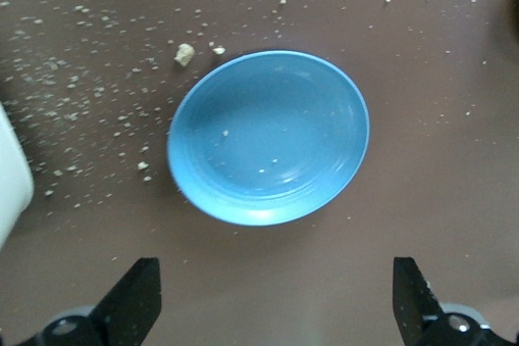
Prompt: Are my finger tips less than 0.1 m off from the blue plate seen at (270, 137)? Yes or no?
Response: No.

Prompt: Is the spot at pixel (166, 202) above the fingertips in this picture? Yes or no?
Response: Yes.

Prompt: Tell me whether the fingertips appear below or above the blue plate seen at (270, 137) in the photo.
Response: Below.

